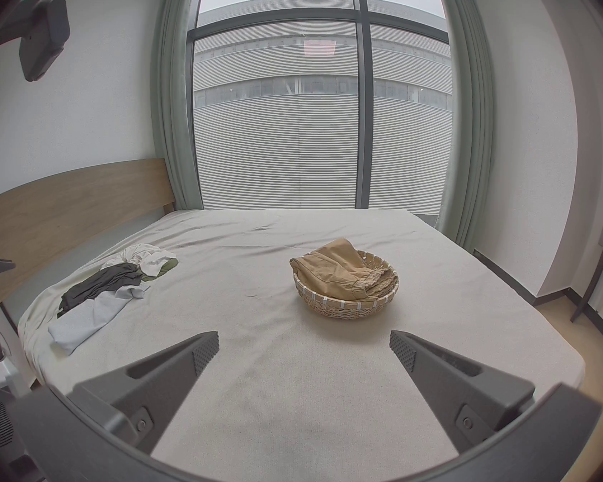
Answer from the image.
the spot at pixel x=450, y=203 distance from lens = 1.20 metres
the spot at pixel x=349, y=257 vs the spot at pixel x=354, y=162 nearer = the spot at pixel x=349, y=257
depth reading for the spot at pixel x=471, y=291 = 0.45 metres
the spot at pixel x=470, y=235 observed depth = 1.25 metres
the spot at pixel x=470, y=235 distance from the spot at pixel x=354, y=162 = 1.19 metres
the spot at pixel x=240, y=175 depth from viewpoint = 1.46 metres
